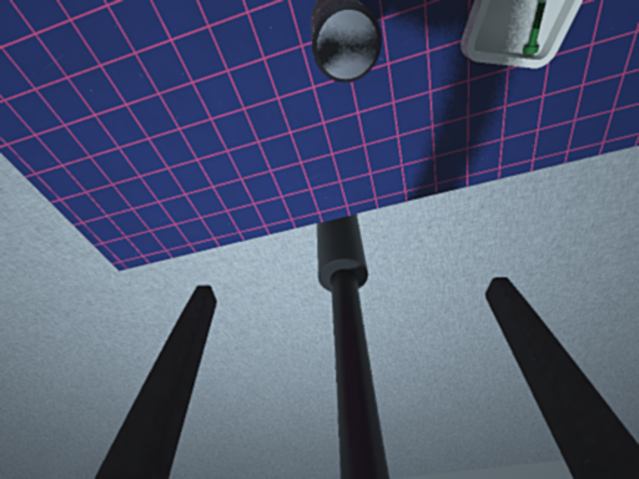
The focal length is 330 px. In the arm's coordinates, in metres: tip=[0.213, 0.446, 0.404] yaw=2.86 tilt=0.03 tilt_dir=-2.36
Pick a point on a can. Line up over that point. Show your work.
Can: at (345, 39)
Going straight down, the gripper lands at: (322, 67)
Error right in the image ≈ 0.013 m
Error up in the image ≈ 0.049 m
Image right, in the arm's axes = (cos(yaw), sin(yaw)) = (cos(2.86), sin(2.86)) = (-0.961, 0.278)
Image up, in the arm's axes = (-sin(yaw), cos(yaw)) = (-0.278, -0.961)
Move = error right * image right + error up * image up = 0.013 * (-0.961, 0.278) + 0.049 * (-0.278, -0.961) = (-0.026, -0.043) m
New position = tip + move = (0.213, 0.446) + (-0.026, -0.043) = (0.187, 0.403) m
Length of the move = sqrt((-0.026)^2 + (-0.043)^2) = 0.050 m
Lined up before moving (within 0.02 m)? 0.050 >= 0.02, so no
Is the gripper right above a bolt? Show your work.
Bolt: at (536, 29)
Going straight down, the gripper lands at: (322, 67)
Error right in the image ≈ 0.225 m
Error up in the image ≈ 0.033 m
Image right, in the arm's axes = (cos(yaw), sin(yaw)) = (cos(2.86), sin(2.86)) = (-0.961, 0.278)
Image up, in the arm's axes = (-sin(yaw), cos(yaw)) = (-0.278, -0.961)
Move = error right * image right + error up * image up = 0.225 * (-0.961, 0.278) + 0.033 * (-0.278, -0.961) = (-0.225, 0.031) m
New position = tip + move = (0.213, 0.446) + (-0.225, 0.031) = (-0.012, 0.477) m
Length of the move = sqrt((-0.225)^2 + 0.031^2) = 0.227 m
Lined up (within 0.02 m)? 0.227 >= 0.02, so no
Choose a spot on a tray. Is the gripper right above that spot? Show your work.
Tray: at (512, 30)
Going straight down, the gripper lands at: (322, 67)
Error right in the image ≈ 0.206 m
Error up in the image ≈ 0.030 m
Image right, in the arm's axes = (cos(yaw), sin(yaw)) = (cos(2.86), sin(2.86)) = (-0.961, 0.278)
Image up, in the arm's axes = (-sin(yaw), cos(yaw)) = (-0.278, -0.961)
Move = error right * image right + error up * image up = 0.206 * (-0.961, 0.278) + 0.030 * (-0.278, -0.961) = (-0.206, 0.028) m
New position = tip + move = (0.213, 0.446) + (-0.206, 0.028) = (0.007, 0.474) m
Length of the move = sqrt((-0.206)^2 + 0.028^2) = 0.208 m
Lined up (within 0.02 m)? 0.208 >= 0.02, so no
